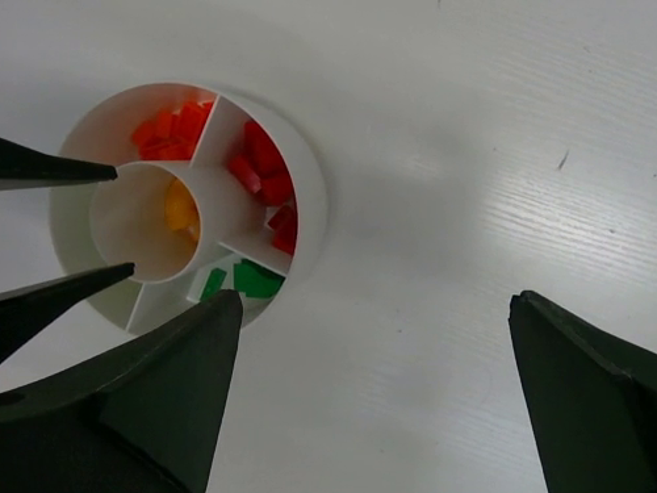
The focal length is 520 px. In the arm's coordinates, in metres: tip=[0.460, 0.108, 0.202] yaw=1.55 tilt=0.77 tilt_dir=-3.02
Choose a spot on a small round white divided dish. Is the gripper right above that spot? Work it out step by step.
Small round white divided dish: pixel (109, 221)
Where the gripper would land: (417, 226)
Error right in the picture ≈ -0.159 m
Error up in the picture ≈ 0.011 m
Picture right, in the arm's axes = (cos(yaw), sin(yaw)) = (cos(1.55), sin(1.55)) = (0.021, 1.000)
Picture up, in the arm's axes = (-sin(yaw), cos(yaw)) = (-1.000, 0.021)
Move = error right × picture right + error up × picture up = -0.159 × (0.021, 1.000) + 0.011 × (-1.000, 0.021) = (-0.014, -0.159) m
Goal = tip + move = (0.460, 0.108) + (-0.014, -0.159) = (0.446, -0.051) m
Length of the move = √((-0.014)² + (-0.159)²) = 0.160 m
Lined up (within 0.02 m)? 0.160 ≥ 0.02, so no
